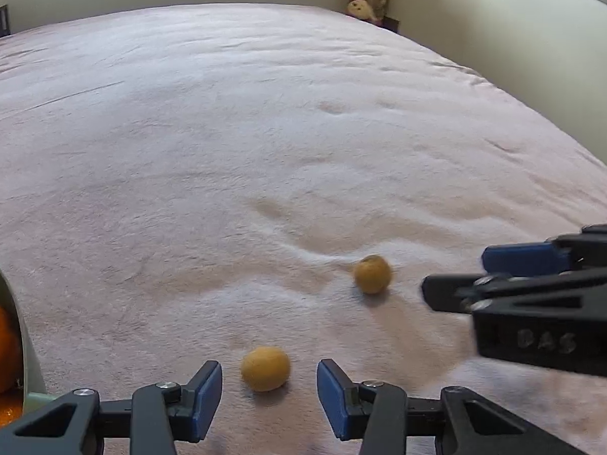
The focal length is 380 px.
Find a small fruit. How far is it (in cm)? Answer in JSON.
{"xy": [266, 368], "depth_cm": 19.3}
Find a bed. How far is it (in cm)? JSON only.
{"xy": [216, 143], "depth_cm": 37.6}
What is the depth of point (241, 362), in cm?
21.3
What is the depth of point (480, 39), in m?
1.37
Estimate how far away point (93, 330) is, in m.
0.22
